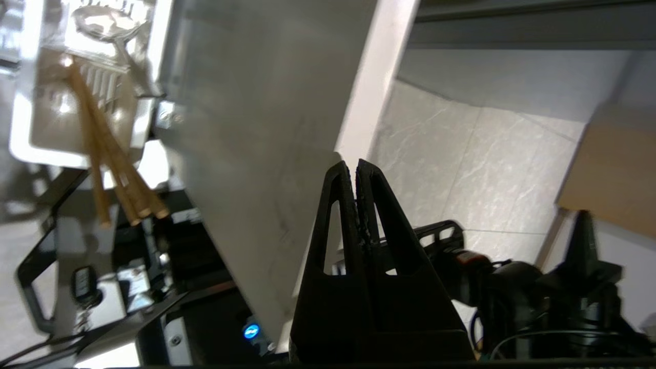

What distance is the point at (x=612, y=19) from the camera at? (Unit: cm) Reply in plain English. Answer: It's about 28.2 centimeters away.
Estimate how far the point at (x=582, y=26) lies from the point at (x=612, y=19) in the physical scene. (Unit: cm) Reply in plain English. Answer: Straight line: 2.3 centimeters.
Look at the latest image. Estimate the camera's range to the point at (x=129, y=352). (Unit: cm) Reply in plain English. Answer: Roughly 33.2 centimeters from the viewpoint.
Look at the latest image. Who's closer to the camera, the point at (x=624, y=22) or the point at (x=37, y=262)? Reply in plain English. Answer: The point at (x=624, y=22) is closer.
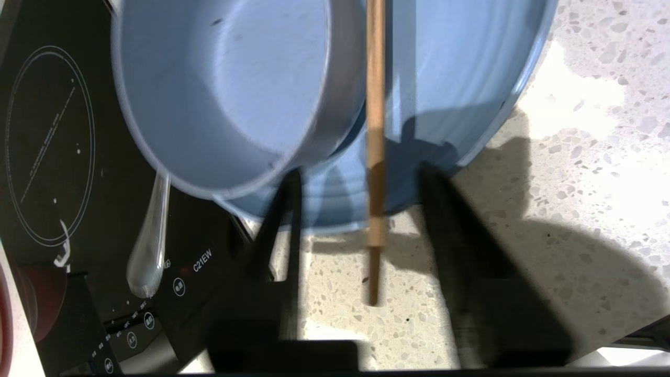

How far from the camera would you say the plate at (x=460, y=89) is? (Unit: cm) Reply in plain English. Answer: 13.6 centimeters.
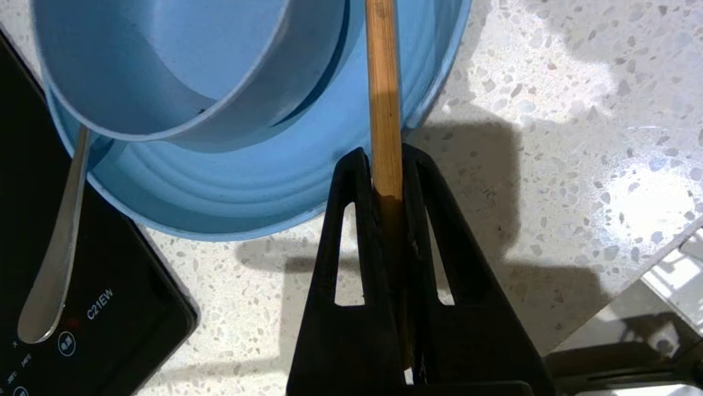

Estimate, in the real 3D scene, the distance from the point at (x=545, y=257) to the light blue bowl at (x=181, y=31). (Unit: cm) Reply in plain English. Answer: Best guess: 18.6 centimeters.
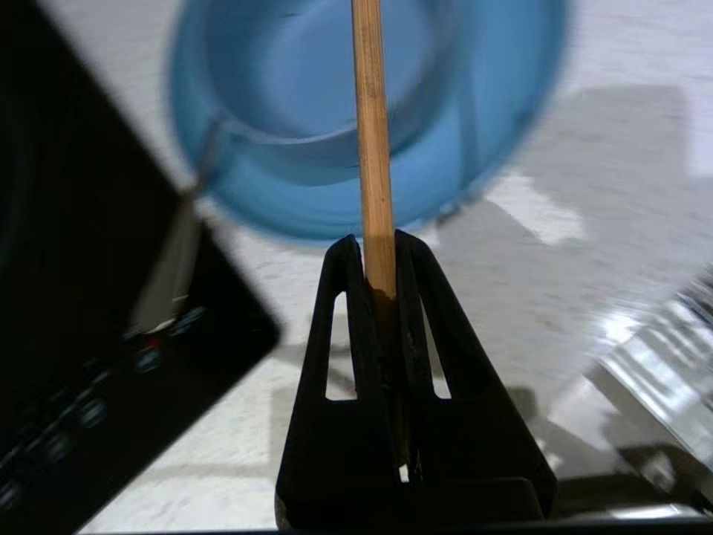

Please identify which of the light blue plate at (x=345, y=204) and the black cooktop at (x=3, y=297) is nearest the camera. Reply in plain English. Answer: The light blue plate sits closer.
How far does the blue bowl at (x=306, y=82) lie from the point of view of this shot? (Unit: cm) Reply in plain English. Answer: Its depth is about 26.1 centimeters.
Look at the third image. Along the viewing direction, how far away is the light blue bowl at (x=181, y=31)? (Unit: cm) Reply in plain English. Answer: 21.4 centimeters.
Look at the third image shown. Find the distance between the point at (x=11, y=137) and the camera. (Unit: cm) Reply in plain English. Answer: Approximately 26.9 centimeters.
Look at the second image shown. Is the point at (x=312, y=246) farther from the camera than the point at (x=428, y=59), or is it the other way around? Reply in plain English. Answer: The point at (x=312, y=246) is further.
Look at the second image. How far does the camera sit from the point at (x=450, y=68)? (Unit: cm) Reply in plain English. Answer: Looks like 13.9 centimeters.
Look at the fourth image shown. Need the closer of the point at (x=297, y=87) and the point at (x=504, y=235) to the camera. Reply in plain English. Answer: I'd say the point at (x=504, y=235).
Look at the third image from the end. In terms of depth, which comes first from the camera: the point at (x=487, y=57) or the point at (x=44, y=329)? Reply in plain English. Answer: Should be the point at (x=487, y=57).
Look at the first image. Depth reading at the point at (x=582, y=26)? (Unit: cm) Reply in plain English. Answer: Approximately 30.3 centimeters.
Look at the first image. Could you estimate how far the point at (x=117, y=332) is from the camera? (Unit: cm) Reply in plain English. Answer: I'd say 33.8 centimeters.
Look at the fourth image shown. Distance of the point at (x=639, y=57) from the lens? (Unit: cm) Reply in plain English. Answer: 21.8 centimeters or so.
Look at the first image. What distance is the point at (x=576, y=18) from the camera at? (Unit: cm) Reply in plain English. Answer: I'd estimate 30.8 centimeters.
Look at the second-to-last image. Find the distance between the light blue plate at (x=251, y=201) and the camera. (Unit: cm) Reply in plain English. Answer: Depth: 19.3 centimeters.
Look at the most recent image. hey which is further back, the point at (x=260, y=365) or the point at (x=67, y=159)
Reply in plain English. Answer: I'd go with the point at (x=67, y=159).
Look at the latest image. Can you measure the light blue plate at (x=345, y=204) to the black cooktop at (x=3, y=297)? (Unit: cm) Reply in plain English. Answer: I'd say 24.5 centimeters.
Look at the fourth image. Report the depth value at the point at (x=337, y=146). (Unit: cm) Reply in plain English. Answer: About 22.2 centimeters.
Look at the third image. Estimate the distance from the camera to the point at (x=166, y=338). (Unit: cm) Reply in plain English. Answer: It's 22.0 centimeters away.
